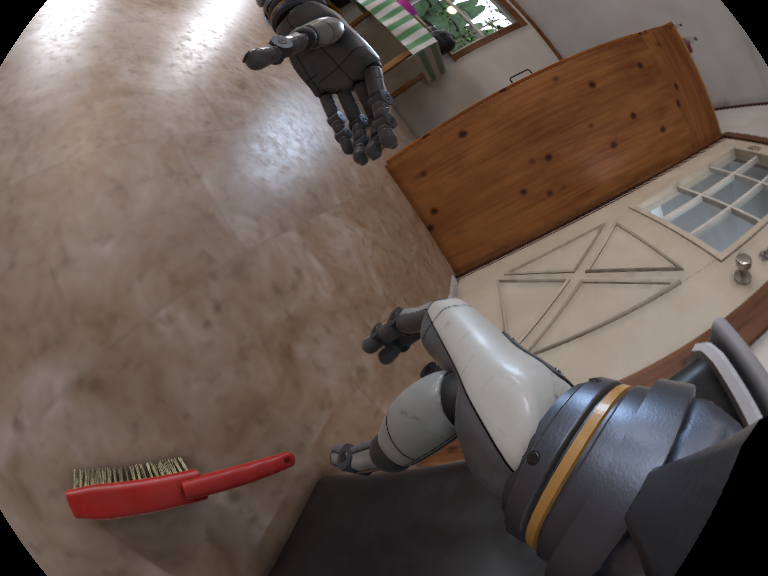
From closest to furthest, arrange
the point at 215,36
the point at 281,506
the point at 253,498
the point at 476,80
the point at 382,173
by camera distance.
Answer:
1. the point at 253,498
2. the point at 281,506
3. the point at 215,36
4. the point at 382,173
5. the point at 476,80

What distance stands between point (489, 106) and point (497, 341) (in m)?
1.294

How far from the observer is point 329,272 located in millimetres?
591

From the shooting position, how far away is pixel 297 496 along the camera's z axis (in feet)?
0.982

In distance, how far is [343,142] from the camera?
8.71 inches

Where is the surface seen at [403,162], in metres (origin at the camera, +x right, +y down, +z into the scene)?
(0.096, -0.619, 1.217)

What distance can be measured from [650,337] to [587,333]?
0.181 meters

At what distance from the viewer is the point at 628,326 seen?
1.504 feet

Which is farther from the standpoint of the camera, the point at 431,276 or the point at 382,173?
the point at 382,173

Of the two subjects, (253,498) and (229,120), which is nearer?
(253,498)

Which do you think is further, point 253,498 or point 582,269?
point 582,269

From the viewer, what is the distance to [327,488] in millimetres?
308

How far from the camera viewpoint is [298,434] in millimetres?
360

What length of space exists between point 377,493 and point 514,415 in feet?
0.959

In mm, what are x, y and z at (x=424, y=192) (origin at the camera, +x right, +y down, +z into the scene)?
(202, -475, 1262)

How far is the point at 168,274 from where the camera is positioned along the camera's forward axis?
0.958 ft

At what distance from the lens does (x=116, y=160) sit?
240 millimetres

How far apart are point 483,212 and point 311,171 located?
873 millimetres

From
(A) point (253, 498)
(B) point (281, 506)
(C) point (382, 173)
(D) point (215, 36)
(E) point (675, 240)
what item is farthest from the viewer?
(C) point (382, 173)

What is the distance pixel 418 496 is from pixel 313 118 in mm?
1123

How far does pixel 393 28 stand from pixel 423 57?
36.2 centimetres

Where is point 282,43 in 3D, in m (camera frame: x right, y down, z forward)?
(-0.067, -0.161, 0.114)

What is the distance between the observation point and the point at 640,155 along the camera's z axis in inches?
30.58
